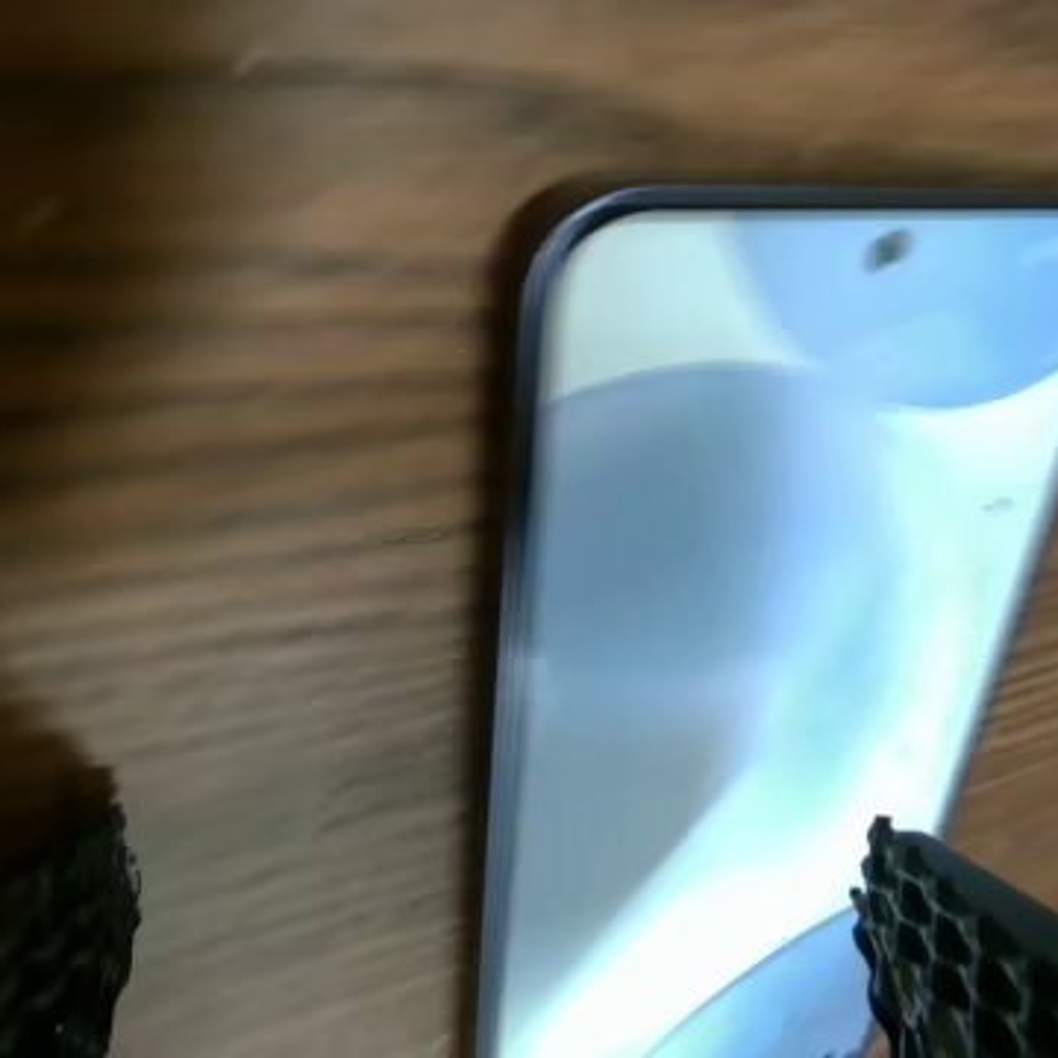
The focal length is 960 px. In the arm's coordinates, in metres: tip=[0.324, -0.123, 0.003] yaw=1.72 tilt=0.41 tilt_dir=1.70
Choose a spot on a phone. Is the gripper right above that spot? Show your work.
Phone: at (809, 365)
Where the gripper would land: (431, 756)
Gap right in the image ~ 0.039 m
Gap up in the image ~ 0.044 m
Image right, in the arm's axes = (cos(yaw), sin(yaw)) = (cos(1.72), sin(1.72)) = (-0.149, 0.989)
Image up, in the arm's axes = (-sin(yaw), cos(yaw)) = (-0.989, -0.149)
Move = gap right * image right + gap up * image up = 0.039 * (-0.149, 0.989) + 0.044 * (-0.989, -0.149) = (-0.049, 0.032) m
Target = tip + move = (0.324, -0.123) + (-0.049, 0.032) = (0.275, -0.091) m
Distance to move = sqrt((-0.049)**2 + 0.032**2) = 0.059 m
Lined up (within 0.02 m)? 0.059 >= 0.02, so no
